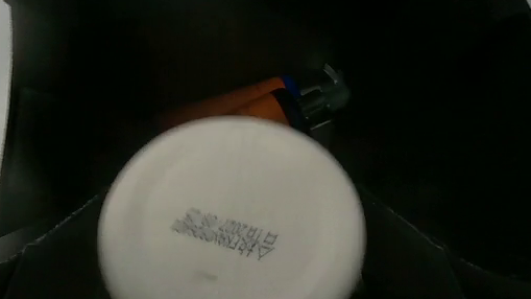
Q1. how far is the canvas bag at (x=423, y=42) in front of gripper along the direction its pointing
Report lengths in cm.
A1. approx. 8.5cm

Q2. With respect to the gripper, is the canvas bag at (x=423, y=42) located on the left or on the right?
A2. right

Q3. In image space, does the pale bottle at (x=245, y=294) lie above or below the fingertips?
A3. below

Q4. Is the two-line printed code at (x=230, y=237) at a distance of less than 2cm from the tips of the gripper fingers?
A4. no

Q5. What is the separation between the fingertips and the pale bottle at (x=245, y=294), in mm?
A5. approx. 57mm

